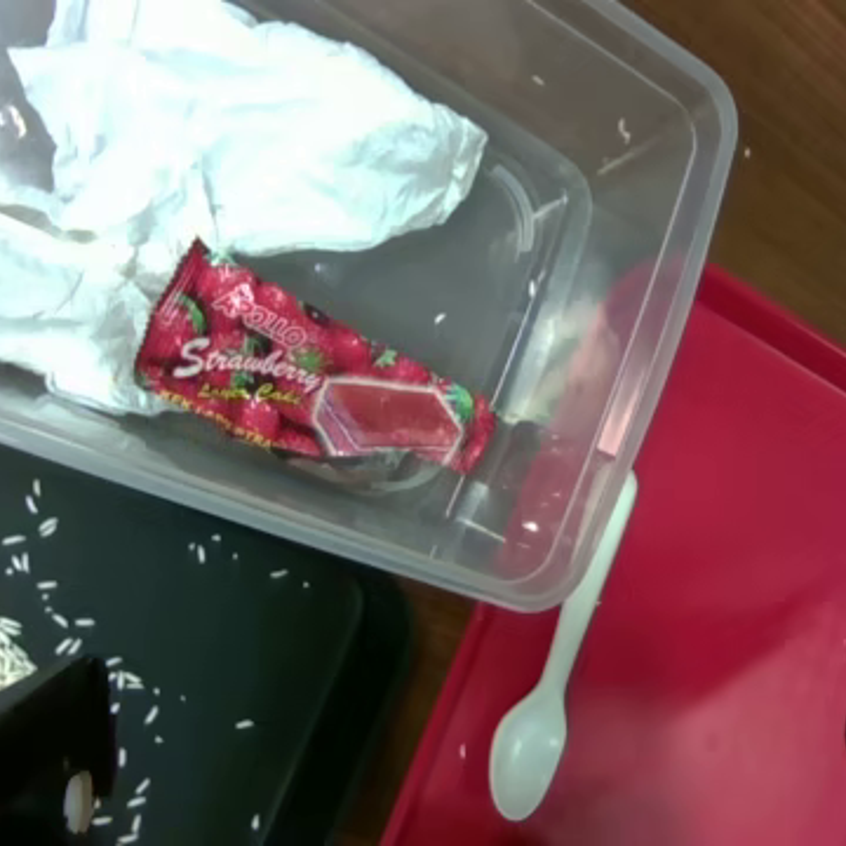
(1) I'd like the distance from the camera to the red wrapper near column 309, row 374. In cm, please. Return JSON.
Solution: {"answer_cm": 28.6}
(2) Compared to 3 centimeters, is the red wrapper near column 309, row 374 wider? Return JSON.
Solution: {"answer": true}
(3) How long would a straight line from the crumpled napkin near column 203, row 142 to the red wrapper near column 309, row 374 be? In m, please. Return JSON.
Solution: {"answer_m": 0.089}
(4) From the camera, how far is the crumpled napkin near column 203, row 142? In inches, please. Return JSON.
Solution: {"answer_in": 10.5}
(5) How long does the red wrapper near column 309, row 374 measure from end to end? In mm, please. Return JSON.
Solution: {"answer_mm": 132}
